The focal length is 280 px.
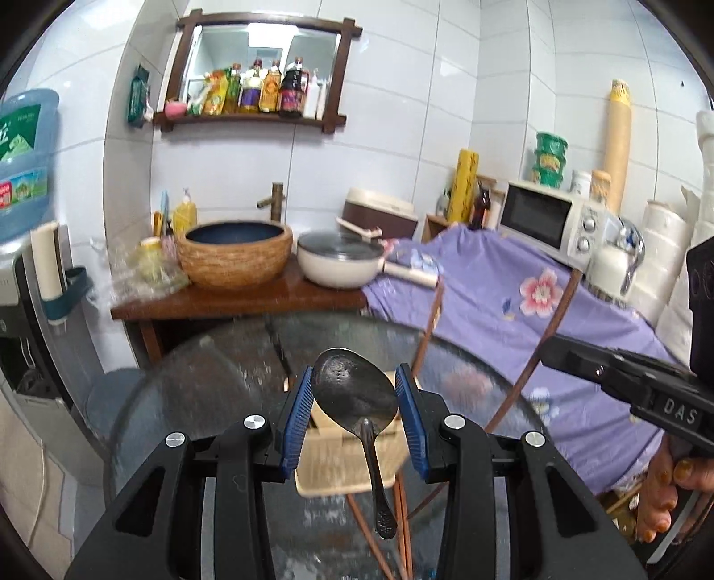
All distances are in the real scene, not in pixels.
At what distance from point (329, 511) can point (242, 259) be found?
0.61 m

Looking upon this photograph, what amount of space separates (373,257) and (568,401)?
702 mm

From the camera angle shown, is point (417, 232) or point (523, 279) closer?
point (523, 279)

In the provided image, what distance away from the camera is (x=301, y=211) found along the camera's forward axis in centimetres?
108.5

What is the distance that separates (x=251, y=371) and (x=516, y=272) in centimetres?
86.0

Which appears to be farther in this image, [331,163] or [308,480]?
[331,163]

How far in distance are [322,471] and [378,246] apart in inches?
28.95

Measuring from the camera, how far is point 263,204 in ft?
2.94

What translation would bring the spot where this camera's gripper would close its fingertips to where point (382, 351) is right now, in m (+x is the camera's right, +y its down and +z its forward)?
(0.056, 0.079, 0.464)

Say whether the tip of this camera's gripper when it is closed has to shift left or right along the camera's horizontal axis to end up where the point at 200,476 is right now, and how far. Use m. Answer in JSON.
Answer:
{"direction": "left", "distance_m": 0.048}

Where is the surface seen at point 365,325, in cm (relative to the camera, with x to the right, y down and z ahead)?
(2.2, 6.3, 68.6)

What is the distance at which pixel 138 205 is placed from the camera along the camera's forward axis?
0.70 m

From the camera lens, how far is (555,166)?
0.76m

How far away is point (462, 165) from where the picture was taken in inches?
41.79

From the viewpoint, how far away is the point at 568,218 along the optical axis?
678mm

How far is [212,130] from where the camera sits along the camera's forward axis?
0.79m

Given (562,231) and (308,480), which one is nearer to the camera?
(308,480)

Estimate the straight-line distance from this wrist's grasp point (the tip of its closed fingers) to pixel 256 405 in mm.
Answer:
353

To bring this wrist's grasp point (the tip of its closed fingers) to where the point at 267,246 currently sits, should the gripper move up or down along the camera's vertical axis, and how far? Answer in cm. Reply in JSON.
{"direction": "up", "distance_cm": 18.2}

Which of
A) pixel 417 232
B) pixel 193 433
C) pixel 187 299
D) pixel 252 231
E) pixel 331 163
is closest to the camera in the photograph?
pixel 193 433

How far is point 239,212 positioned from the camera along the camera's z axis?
0.99 m

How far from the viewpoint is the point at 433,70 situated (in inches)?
36.72

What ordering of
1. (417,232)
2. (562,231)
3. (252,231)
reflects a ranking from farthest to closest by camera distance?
(417,232)
(252,231)
(562,231)

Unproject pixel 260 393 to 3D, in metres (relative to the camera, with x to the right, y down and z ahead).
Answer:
(-0.166, 0.161, 0.433)

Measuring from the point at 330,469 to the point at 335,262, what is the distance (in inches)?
23.07

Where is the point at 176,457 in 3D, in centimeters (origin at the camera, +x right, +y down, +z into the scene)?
(-5.0, 4.4, 5.4)

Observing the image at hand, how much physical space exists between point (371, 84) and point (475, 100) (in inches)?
23.78
